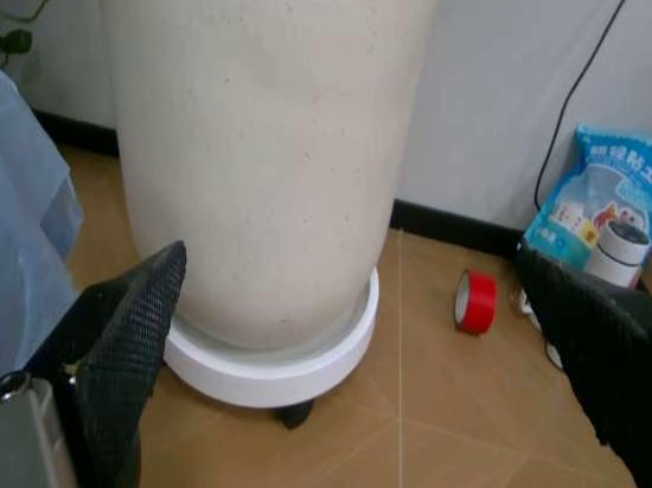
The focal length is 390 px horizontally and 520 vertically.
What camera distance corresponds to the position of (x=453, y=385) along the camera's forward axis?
0.69 metres

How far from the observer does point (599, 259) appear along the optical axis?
0.67 metres

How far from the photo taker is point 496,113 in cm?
86.4

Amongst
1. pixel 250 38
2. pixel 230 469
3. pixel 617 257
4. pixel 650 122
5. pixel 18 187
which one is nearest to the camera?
pixel 18 187

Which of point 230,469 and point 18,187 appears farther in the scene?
point 230,469

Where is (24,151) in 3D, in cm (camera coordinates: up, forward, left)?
(3.3, 17.7, 14.4)

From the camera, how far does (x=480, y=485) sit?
1.888 feet

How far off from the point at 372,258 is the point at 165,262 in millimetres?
432

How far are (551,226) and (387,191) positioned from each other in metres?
0.50

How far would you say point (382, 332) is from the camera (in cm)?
75.1

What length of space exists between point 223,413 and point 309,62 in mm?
422

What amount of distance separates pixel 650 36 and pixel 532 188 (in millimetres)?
291

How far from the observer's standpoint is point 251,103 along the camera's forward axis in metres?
0.35

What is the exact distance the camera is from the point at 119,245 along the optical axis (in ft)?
2.56

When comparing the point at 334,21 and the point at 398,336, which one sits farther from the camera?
the point at 398,336

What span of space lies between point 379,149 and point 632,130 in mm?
729

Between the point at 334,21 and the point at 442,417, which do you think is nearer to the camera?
the point at 334,21

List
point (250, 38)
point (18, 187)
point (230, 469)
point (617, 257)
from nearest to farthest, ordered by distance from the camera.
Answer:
point (18, 187)
point (250, 38)
point (230, 469)
point (617, 257)

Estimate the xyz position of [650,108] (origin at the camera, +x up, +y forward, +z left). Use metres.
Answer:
(0.210, 0.820, -0.667)

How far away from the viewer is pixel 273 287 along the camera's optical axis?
17.59 inches

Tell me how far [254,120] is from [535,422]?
2.003 ft

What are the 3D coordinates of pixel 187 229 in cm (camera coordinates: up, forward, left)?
(1.2, 41.8, 15.3)

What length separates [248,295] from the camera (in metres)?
0.45
